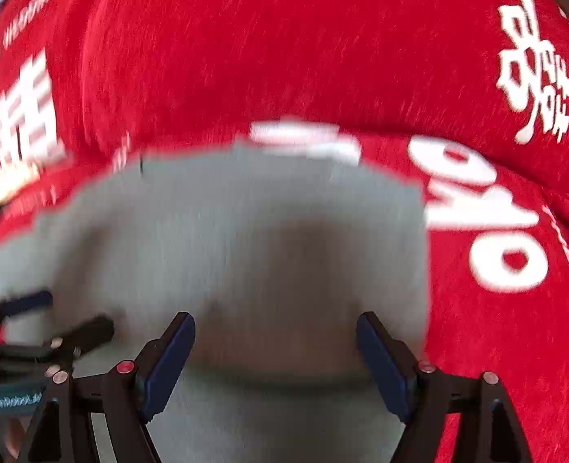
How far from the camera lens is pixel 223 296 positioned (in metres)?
0.150

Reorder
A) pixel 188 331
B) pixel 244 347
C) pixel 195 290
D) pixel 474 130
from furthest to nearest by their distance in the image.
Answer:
pixel 474 130 → pixel 195 290 → pixel 244 347 → pixel 188 331

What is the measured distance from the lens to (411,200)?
17.8 centimetres

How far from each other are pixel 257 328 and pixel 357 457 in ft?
0.310

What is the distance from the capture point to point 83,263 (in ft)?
0.586

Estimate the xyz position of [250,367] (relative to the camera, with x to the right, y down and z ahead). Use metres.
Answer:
(-0.018, 0.073, 0.121)

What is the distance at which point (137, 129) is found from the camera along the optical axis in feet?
0.921

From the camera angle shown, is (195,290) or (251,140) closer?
(195,290)

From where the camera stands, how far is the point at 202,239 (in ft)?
0.590

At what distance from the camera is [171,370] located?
0.256 ft

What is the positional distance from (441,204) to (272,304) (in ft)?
0.553

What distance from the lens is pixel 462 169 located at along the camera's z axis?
21.2 centimetres

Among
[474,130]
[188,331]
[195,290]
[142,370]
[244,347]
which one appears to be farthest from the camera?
[474,130]

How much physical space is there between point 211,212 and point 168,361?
13.6 centimetres

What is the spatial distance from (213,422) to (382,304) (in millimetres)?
118

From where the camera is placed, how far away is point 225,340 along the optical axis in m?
0.132

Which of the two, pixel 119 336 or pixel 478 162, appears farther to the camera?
pixel 478 162

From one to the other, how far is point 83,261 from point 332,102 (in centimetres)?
28.8

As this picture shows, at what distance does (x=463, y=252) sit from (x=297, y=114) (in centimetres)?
20.7

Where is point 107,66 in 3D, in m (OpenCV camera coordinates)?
(-0.211, -0.208, 0.197)

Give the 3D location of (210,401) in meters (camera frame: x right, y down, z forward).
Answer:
(-0.040, 0.093, 0.110)

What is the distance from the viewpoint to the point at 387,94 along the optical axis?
0.657ft

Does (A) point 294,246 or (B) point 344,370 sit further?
(A) point 294,246
